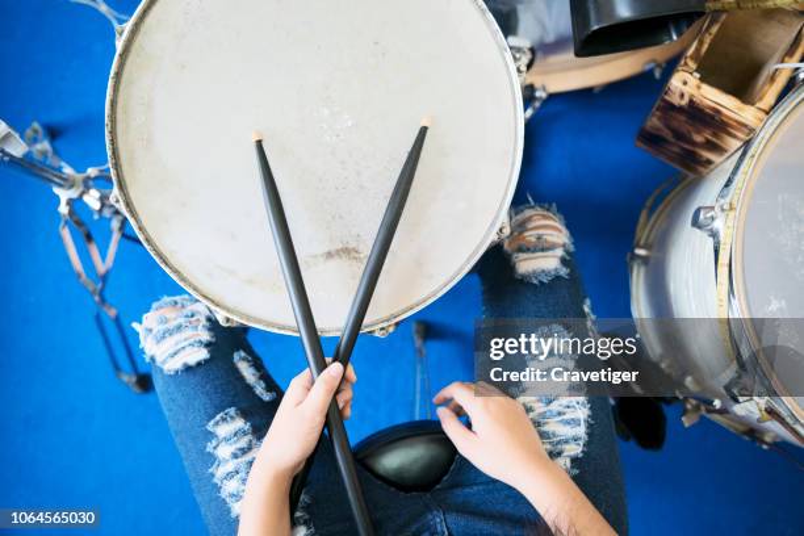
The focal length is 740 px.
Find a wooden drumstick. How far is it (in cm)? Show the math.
Location: (372, 275)
Edges: (290, 503), (427, 117)
Size in the image = √((427 − 290)² + (503 − 117)²) = 410 px
Actual size ≈ 35.5 cm
Depth = focal length × actual size ÷ size in the image = 740 × 35.5 ÷ 410 = 64.1 cm
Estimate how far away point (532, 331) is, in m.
0.779
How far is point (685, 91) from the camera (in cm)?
83.9
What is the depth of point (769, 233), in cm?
65.4
